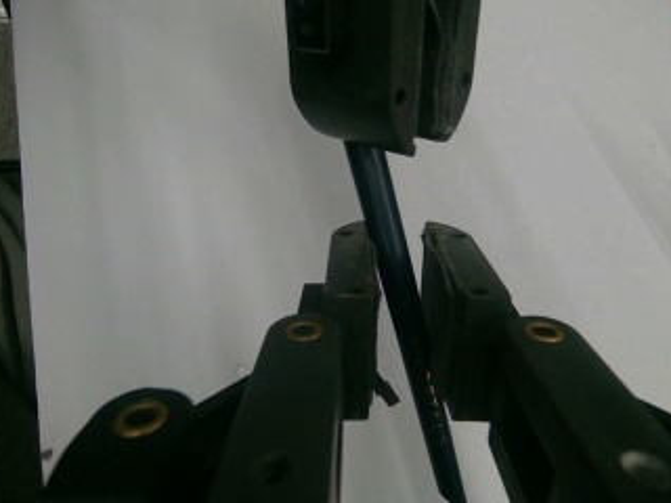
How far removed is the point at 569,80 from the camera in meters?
0.283

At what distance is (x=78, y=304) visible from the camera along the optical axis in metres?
0.145

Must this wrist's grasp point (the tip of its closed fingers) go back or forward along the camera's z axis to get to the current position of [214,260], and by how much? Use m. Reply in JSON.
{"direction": "forward", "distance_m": 0.051}

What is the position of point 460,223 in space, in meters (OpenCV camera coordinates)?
(0.056, -0.013, 0.201)

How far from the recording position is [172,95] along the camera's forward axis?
0.193 meters

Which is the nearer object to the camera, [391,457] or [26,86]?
[391,457]

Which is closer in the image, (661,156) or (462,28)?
(462,28)

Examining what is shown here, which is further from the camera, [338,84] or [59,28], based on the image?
[59,28]

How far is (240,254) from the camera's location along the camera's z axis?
0.546 feet

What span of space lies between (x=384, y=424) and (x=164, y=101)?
153 millimetres

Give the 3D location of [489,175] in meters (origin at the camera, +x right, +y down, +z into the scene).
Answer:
(0.076, -0.038, 0.221)

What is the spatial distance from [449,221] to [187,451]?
0.163 meters

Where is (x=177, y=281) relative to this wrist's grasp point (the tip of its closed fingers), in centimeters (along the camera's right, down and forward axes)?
(-6.8, 0.4, 4.5)

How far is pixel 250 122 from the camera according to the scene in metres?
0.197

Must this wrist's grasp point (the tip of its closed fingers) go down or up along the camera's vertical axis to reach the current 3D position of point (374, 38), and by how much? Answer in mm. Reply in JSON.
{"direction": "up", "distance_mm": 39}

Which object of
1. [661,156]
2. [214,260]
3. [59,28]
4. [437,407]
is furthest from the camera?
[661,156]

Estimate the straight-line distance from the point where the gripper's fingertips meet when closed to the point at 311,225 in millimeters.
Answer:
75

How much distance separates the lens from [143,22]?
0.208m

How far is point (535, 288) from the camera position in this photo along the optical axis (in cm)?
19.5

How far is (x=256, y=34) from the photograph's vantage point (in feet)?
0.735

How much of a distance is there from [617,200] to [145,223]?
0.234 metres

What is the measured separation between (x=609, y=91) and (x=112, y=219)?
0.303 meters

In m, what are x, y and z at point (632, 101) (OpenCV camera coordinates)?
(0.199, -0.101, 0.292)

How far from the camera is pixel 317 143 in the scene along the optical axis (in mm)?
201

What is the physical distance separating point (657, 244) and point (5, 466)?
0.322m

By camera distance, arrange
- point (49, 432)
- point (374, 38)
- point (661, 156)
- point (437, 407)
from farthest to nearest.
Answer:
point (661, 156)
point (49, 432)
point (437, 407)
point (374, 38)

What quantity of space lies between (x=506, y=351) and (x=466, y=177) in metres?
0.160
